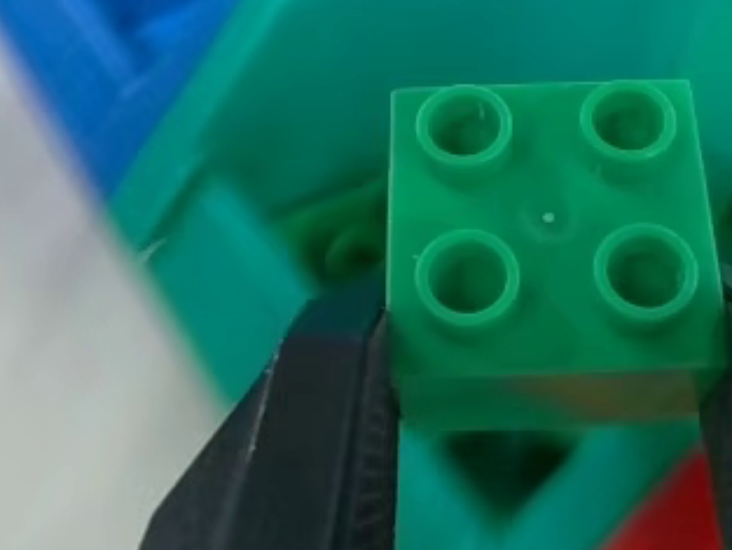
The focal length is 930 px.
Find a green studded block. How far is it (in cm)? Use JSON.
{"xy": [555, 249], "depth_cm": 9.3}
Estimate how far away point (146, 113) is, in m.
0.18
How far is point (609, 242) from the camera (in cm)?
9.1
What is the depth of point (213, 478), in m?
0.07
